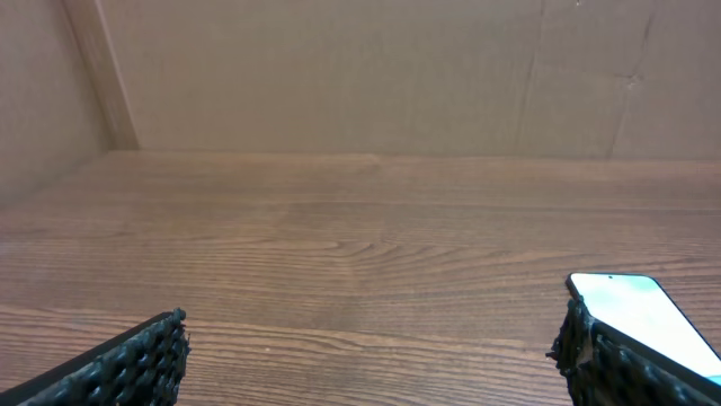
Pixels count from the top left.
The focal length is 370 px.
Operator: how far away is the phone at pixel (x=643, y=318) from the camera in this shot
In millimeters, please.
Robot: 296 millimeters
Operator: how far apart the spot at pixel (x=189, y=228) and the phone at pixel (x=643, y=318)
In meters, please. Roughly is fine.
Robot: 0.47 meters
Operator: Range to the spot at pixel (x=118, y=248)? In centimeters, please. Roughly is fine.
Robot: 41 centimeters
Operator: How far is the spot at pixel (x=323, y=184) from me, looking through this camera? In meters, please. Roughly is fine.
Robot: 0.54 meters
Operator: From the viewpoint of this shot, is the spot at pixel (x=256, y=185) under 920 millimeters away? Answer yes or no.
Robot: Yes
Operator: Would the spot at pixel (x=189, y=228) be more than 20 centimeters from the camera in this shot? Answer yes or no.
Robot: Yes
